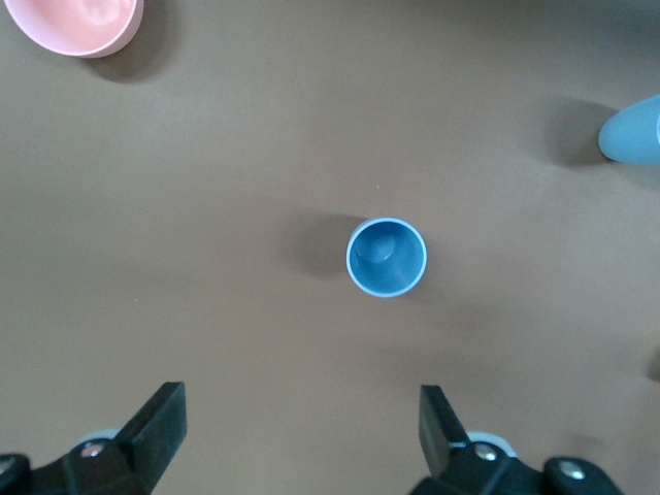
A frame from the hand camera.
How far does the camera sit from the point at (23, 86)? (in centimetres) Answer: Somewhere near 46.3 centimetres.
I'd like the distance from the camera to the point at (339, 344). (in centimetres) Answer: Roughly 51.5 centimetres from the viewpoint.
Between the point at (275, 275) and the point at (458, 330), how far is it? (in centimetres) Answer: My estimate is 24.4 centimetres.
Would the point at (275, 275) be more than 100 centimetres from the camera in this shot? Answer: no
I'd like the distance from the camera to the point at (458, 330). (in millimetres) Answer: About 512 millimetres from the camera.
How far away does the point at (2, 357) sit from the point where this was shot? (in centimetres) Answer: I'd say 51.9 centimetres.
